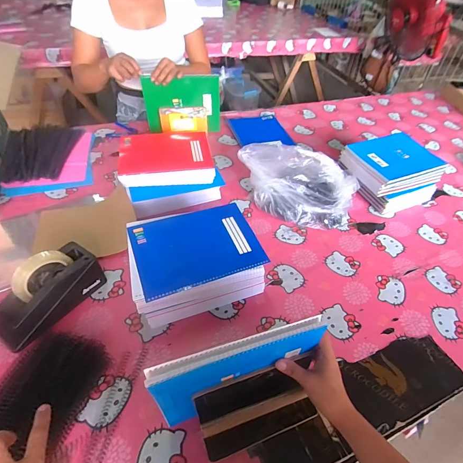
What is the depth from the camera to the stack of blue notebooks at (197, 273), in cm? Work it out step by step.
Edge pixels: (130, 287), (270, 260)
Physical size parallel to the image plane ~ 31.3 cm
Size in the image = sqrt((270 - 130)**2 + (287 - 260)**2) = 143 px
Focal length ~ 310 px
Distance = focal length * physical size / size in the image = 310 * 31.3 / 143 = 67.9 cm
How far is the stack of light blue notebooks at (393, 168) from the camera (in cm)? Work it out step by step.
Edge pixels: (349, 144), (429, 201)
Physical size parallel to the image plane ~ 31.7 cm
Size in the image = sqrt((429 - 349)**2 + (201 - 144)**2) = 98 px
Distance = focal length * physical size / size in the image = 310 * 31.7 / 98 = 100.3 cm
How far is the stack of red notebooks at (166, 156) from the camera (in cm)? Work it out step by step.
Edge pixels: (118, 161), (212, 157)
Physical size parallel to the image plane ~ 27.5 cm
Size in the image = sqrt((212 - 118)**2 + (161 - 157)**2) = 94 px
Distance = focal length * physical size / size in the image = 310 * 27.5 / 94 = 90.7 cm
